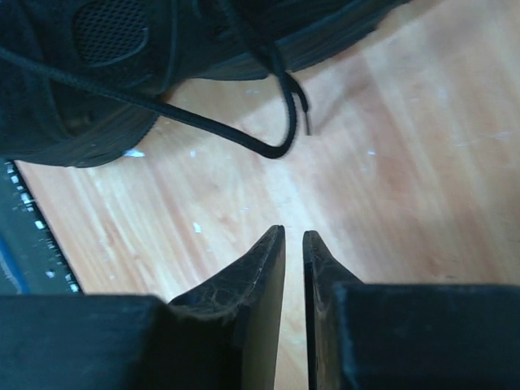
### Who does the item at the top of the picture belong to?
The photo doesn't show who owns it, so I can't tell.

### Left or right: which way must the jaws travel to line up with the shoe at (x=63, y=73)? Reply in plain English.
For the shoe at (x=63, y=73), it's left.

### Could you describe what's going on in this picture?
A dark shoe with a loose, dangling lace fills the upper left of the view, resting on a light wood-look surface. Two black gripper fingers reach in from the bottom, with their tips just below the loop of the lace. Part of a dark item with a blue streak shows at the left edge.

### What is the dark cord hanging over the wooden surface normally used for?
Tying a shoe closed.

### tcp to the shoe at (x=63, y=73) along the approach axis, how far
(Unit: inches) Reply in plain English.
1.0in in the pointing direction.

